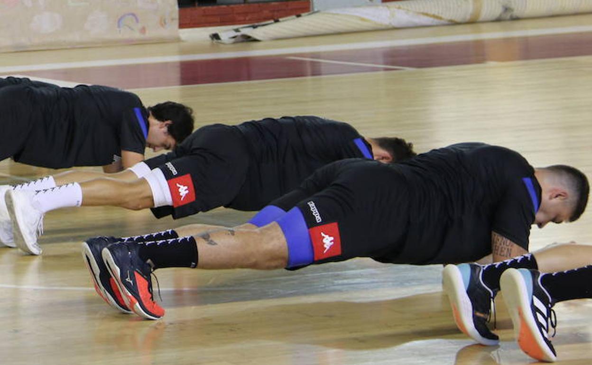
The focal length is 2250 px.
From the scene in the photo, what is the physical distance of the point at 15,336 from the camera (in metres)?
7.12

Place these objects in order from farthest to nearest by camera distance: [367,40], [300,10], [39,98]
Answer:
1. [300,10]
2. [367,40]
3. [39,98]

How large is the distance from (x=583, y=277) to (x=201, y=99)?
12.9 meters

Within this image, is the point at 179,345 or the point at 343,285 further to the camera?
the point at 343,285

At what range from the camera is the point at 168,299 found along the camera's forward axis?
26.1 ft

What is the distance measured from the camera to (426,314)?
7.39 m

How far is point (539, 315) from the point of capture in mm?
6305

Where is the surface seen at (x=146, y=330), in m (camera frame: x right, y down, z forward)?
(-0.47, 0.47, 7.12)

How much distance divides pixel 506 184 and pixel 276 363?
1.38m

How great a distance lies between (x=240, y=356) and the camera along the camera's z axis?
21.4 ft

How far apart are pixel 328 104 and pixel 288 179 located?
857 centimetres

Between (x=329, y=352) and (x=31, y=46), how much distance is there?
78.1 feet

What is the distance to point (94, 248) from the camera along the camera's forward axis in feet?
24.0

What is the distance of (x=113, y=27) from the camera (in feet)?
101

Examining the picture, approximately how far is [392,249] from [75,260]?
7.48 ft

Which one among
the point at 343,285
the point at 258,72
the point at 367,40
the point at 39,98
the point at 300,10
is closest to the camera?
the point at 343,285

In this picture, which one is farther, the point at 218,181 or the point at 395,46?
the point at 395,46

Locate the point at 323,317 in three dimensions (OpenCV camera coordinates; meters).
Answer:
(0.09, 0.44, 7.38)

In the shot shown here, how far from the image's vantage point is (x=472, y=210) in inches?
296

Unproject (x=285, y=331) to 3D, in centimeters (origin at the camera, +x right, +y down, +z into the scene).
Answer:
(-3, 47, 708)

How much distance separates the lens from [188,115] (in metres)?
11.0

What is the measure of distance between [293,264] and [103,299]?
0.78m

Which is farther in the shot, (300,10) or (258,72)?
(300,10)
